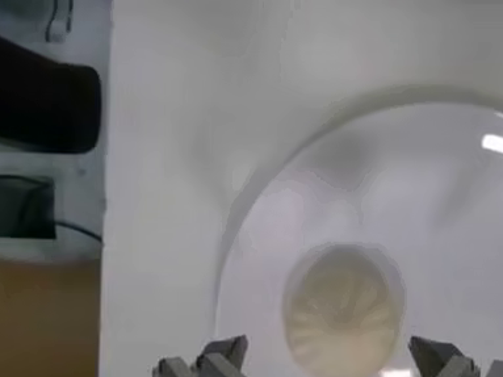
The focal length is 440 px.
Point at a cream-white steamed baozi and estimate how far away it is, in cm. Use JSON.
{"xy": [344, 309], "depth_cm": 30.8}
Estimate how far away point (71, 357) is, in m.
1.084
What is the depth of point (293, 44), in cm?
33.4
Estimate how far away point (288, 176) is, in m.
0.305
